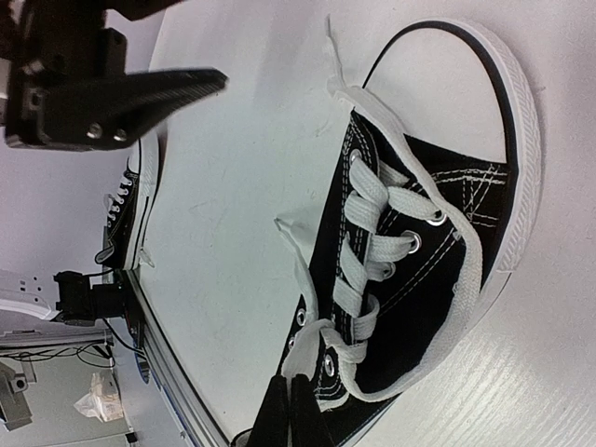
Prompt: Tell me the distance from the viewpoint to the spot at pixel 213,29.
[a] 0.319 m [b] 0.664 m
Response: a

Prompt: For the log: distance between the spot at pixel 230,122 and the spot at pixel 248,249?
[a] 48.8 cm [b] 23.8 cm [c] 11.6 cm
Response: c

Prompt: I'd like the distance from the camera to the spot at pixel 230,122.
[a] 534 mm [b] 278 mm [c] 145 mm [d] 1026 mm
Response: b

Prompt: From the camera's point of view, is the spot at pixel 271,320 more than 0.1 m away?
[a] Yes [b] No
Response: a

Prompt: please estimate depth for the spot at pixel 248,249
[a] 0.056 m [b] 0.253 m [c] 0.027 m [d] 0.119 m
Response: b

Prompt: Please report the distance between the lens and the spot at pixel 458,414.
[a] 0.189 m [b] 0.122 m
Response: b

